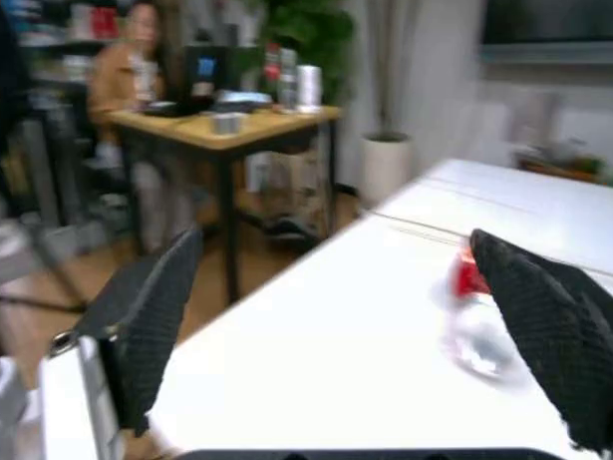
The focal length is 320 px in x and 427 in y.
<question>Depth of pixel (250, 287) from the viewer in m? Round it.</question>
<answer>1.9 m</answer>
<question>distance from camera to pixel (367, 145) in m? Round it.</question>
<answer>2.3 m</answer>
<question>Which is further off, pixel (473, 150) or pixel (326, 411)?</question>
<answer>pixel (473, 150)</answer>
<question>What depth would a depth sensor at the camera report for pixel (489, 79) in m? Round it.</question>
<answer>2.1 m</answer>
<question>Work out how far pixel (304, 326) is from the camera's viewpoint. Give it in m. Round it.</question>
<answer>0.3 m</answer>
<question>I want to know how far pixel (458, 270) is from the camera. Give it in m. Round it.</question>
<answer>0.3 m</answer>
